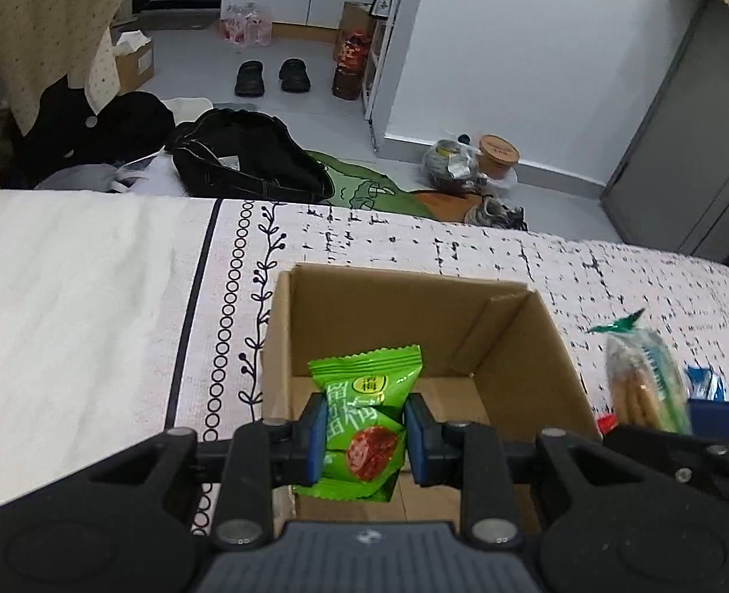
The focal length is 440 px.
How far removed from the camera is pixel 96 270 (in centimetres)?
31.6

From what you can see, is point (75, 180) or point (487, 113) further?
point (487, 113)

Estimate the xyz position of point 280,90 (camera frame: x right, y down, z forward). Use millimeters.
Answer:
(-340, -832, 1601)

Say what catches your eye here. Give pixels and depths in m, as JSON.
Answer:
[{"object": "green snack packet", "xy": [364, 425], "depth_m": 0.137}, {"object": "open cardboard box", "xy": [525, 359], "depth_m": 0.261}, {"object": "patterned bed cover", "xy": [491, 261], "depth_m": 0.409}]

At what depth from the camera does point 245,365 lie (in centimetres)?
29.6

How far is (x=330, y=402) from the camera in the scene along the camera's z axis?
0.465 ft

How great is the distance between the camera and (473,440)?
9.4cm

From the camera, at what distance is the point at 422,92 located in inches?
48.78

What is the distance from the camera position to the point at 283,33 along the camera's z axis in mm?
2037

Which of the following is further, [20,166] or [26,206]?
[20,166]

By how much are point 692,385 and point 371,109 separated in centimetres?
141.4

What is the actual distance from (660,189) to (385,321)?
1.466 meters

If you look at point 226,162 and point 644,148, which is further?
point 644,148

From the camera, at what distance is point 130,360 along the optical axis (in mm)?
277

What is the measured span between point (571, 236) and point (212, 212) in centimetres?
130.2

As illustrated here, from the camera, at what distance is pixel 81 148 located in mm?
975

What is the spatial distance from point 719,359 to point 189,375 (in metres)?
0.549

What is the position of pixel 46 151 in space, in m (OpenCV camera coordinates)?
(-0.828, -0.378, 0.868)
